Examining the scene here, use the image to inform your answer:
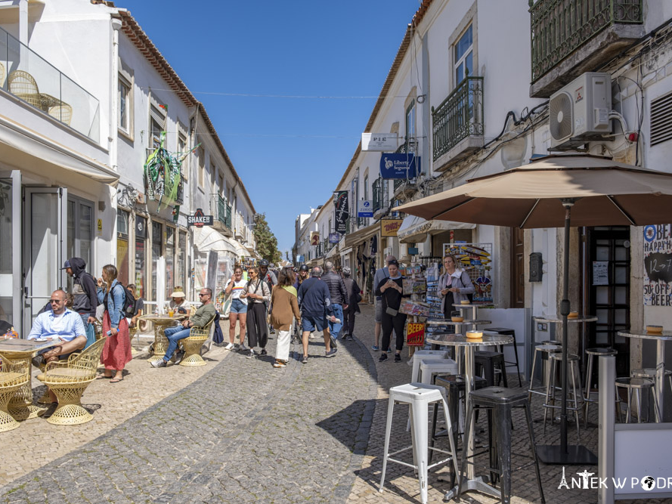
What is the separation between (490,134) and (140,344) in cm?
795

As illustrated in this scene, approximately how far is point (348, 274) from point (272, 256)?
1595 inches

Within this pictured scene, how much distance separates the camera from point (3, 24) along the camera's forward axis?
35.9 ft

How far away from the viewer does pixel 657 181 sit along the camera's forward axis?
150 inches

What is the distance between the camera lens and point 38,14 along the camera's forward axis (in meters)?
12.0

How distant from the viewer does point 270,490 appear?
4052 millimetres

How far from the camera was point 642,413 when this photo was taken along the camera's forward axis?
15.6ft

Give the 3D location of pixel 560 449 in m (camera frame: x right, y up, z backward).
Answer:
(1.82, -1.61, -4.61)

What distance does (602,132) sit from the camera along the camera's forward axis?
20.3ft

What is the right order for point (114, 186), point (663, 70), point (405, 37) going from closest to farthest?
point (663, 70) → point (114, 186) → point (405, 37)

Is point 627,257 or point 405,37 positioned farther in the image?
point 405,37

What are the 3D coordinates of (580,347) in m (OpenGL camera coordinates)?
(3.11, -1.22, -7.22)

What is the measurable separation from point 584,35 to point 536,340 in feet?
13.4

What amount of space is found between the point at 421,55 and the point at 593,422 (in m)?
11.4

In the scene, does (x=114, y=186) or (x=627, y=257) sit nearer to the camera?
(x=627, y=257)

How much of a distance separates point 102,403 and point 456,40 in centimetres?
983

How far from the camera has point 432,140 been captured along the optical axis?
44.5ft

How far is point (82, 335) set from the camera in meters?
6.38

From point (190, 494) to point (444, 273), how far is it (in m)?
5.72

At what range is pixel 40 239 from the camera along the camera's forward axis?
9.99m

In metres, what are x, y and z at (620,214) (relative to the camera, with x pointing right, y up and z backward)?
(2.53, 0.33, -5.04)

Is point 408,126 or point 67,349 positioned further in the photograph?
point 408,126

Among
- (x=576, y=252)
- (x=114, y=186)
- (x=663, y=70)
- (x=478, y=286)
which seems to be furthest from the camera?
(x=114, y=186)
